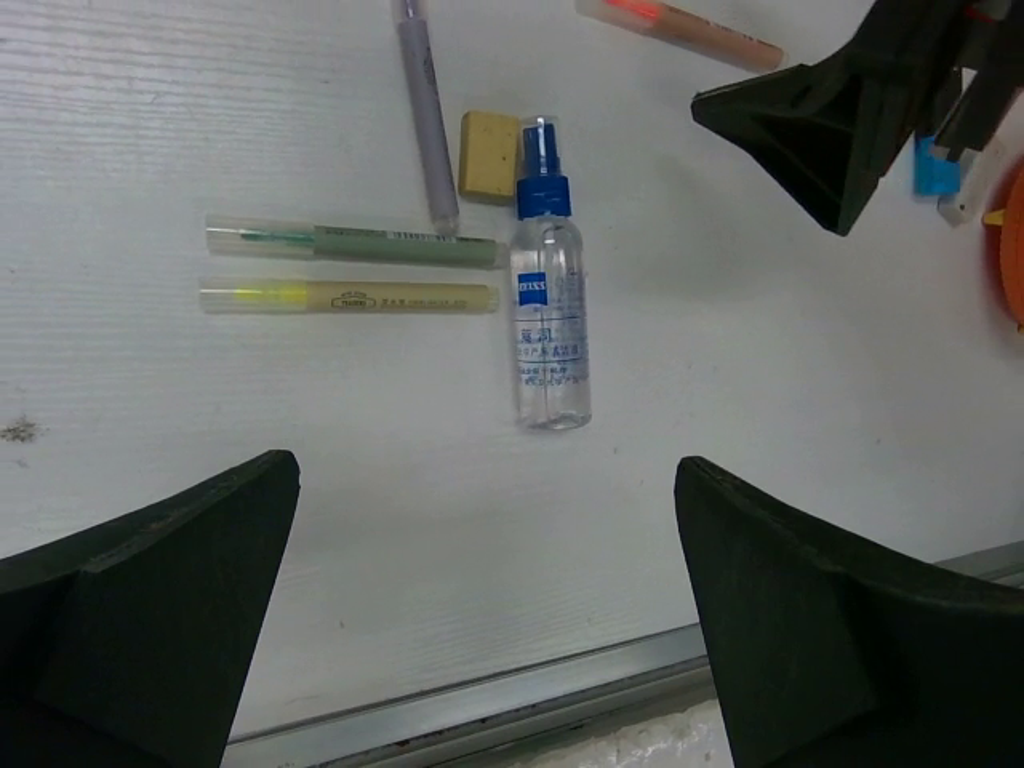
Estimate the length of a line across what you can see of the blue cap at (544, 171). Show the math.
True size ~ 3.9 cm
Endpoints: (544, 119), (544, 215)
Size in the image = 215 - 119 = 96 px
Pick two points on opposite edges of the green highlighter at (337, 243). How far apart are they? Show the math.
True size ~ 11.9 cm
Endpoints: (207, 234), (504, 255)
Size in the image = sqrt((504 - 207)**2 + (255 - 234)**2) = 298 px
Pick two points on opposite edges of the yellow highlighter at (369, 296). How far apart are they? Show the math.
True size ~ 11.8 cm
Endpoints: (200, 296), (496, 296)
Size in the image = 496 - 200 = 296 px
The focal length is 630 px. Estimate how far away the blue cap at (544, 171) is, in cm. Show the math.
Depth = focal length * true size / size in the image = 630 * 3.9 / 96 = 25.6 cm
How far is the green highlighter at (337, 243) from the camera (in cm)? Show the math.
Depth = focal length * true size / size in the image = 630 * 11.9 / 298 = 25.2 cm
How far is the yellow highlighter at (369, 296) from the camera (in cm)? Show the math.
Depth = focal length * true size / size in the image = 630 * 11.8 / 296 = 25.1 cm
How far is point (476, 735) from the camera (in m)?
0.316
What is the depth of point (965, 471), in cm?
42.4
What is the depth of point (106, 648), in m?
0.080
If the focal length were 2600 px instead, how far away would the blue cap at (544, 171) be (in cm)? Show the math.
Depth = focal length * true size / size in the image = 2600 * 3.9 / 96 = 105.6 cm
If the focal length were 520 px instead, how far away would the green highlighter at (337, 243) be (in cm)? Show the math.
Depth = focal length * true size / size in the image = 520 * 11.9 / 298 = 20.8 cm
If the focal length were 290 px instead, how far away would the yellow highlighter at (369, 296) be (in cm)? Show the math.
Depth = focal length * true size / size in the image = 290 * 11.8 / 296 = 11.6 cm
